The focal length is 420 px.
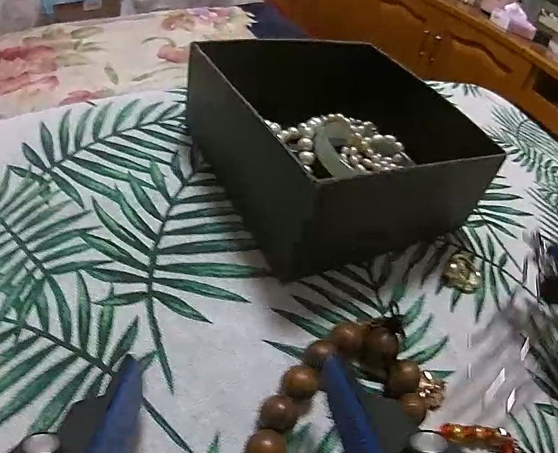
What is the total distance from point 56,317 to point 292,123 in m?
0.189

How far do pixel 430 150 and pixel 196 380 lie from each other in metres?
0.188

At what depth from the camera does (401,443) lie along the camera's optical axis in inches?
2.98

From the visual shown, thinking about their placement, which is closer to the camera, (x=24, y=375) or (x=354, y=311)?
(x=24, y=375)

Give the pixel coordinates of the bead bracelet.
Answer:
(322, 435)

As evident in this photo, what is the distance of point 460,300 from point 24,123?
26.8 cm

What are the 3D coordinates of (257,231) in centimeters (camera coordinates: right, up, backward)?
(-0.9, -0.2, -18.5)

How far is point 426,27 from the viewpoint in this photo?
134.9cm

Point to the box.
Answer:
(379, 211)

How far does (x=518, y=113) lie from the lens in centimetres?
42.1

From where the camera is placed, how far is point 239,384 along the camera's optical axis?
5.57 inches

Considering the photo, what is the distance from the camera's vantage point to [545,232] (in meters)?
0.260

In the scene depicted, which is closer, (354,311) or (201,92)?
(354,311)

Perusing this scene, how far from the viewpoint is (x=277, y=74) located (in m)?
0.243

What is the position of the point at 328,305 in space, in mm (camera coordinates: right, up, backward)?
(22, -33, -175)

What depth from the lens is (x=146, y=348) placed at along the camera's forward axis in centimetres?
14.3

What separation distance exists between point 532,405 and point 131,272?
0.194 m

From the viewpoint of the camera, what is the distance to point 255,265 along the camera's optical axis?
0.182 metres

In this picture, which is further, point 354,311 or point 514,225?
point 514,225
